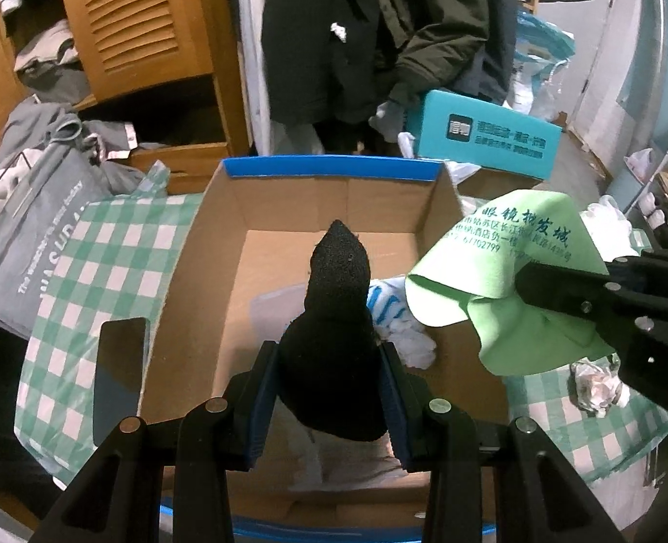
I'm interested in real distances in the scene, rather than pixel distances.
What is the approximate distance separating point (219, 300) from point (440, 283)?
0.736ft

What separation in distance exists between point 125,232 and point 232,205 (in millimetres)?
203

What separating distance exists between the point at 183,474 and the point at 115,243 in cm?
42.0

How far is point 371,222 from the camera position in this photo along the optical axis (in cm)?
33.8

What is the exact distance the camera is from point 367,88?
1.621 feet

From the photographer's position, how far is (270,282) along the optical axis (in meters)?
0.321

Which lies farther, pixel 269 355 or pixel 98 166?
pixel 98 166

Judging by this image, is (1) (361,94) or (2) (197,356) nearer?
(2) (197,356)

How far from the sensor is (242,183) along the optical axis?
29.5cm

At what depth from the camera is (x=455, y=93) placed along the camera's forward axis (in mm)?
487

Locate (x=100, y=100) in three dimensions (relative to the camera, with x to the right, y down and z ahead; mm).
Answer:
(-628, -466, 515)

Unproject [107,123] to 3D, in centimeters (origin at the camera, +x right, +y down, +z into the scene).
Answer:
(-68.4, -45.3, 62.4)

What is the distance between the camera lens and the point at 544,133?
0.466m

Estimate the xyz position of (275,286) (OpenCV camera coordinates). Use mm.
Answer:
(-64, 16, 319)

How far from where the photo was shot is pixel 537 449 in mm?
53

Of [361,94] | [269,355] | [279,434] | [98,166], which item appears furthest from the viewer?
[98,166]

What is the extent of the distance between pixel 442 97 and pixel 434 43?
0.356 ft

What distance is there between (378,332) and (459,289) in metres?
0.153

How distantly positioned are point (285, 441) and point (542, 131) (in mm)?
696

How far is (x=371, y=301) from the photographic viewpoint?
0.842 feet

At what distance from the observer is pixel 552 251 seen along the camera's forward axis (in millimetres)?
101

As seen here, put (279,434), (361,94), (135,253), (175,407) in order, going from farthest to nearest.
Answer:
(361,94), (135,253), (279,434), (175,407)

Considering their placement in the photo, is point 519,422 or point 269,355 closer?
point 519,422
